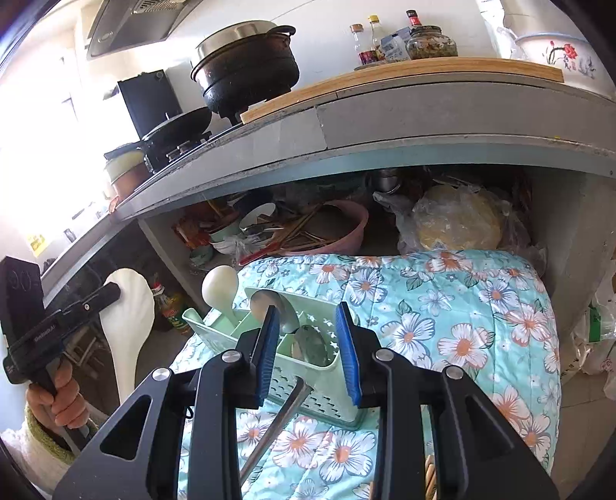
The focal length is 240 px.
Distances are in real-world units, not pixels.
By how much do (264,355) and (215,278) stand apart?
0.752 ft

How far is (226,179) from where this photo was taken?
38.9cm

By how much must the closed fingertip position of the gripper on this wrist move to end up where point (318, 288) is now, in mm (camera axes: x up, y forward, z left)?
(-21, 262, -20)

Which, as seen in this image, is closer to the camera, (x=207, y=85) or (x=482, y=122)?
(x=482, y=122)

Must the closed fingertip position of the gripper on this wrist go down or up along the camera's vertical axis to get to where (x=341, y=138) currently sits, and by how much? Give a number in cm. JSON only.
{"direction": "up", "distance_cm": 17.3}

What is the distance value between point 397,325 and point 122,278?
1.066 feet

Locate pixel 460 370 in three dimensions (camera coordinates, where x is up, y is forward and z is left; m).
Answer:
(-0.042, 0.064, -0.055)

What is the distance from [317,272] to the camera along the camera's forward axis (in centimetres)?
41.6

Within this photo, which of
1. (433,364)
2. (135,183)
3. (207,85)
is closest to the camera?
(433,364)

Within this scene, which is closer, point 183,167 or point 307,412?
point 307,412

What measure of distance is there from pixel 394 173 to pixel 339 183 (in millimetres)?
193

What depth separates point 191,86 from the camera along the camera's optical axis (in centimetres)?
91.8

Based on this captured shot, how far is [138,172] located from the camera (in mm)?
829

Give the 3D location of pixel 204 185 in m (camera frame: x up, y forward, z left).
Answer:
(0.137, 0.428, 0.201)

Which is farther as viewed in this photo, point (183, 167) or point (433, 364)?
point (183, 167)

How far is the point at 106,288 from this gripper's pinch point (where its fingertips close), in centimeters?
19.1

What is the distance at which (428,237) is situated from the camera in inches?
17.88

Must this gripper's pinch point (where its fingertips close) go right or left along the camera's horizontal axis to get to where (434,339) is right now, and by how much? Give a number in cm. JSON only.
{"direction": "right", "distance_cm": 15.7}

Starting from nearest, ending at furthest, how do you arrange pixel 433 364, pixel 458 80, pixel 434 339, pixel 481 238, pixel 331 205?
pixel 458 80
pixel 433 364
pixel 434 339
pixel 481 238
pixel 331 205

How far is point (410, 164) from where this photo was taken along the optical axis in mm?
277

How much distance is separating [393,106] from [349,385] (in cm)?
25.0

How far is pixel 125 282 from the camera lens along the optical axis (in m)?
0.176

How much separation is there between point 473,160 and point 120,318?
16.62 inches

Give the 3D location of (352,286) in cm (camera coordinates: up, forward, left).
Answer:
(-5.1, 37.1, -7.4)

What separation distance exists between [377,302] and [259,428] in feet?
0.784

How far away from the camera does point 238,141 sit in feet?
1.061

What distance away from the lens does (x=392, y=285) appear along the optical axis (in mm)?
341
